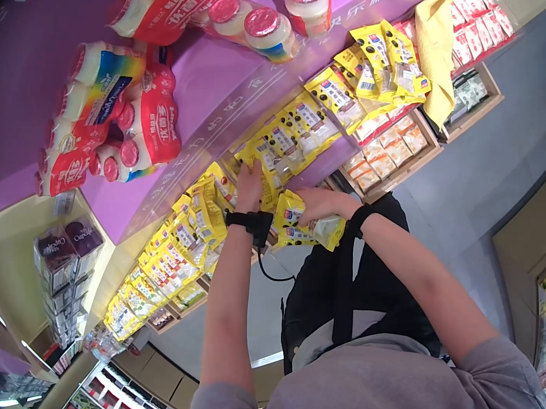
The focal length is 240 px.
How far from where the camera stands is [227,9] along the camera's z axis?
161 millimetres

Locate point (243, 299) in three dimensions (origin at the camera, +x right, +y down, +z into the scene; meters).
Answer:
(-0.049, 0.147, 0.346)

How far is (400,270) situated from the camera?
0.297 m

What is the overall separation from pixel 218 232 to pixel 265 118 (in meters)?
0.289

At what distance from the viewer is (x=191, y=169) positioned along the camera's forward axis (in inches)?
21.39

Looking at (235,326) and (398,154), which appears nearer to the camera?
(235,326)

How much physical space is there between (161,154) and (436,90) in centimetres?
47.8

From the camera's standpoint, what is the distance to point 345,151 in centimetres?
53.9

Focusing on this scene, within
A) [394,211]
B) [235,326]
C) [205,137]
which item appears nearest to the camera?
[235,326]

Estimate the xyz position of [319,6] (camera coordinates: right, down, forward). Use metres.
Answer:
(0.036, -0.182, 0.157)

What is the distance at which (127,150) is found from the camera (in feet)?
0.756

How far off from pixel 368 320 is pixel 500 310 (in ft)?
5.521

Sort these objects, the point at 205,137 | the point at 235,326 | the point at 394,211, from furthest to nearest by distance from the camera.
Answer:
the point at 394,211 > the point at 205,137 > the point at 235,326

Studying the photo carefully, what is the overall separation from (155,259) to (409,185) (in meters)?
1.132

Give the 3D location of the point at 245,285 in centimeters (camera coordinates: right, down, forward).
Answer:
(-4.6, 12.8, 36.1)

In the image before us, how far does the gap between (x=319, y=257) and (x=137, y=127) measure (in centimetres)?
49.1

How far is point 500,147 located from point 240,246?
1.329m

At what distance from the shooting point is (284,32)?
0.175 m

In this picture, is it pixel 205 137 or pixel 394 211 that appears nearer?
pixel 205 137

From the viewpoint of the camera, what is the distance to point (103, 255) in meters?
0.437

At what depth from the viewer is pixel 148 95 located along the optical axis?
23.3cm

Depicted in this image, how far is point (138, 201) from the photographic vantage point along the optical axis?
35.9 centimetres
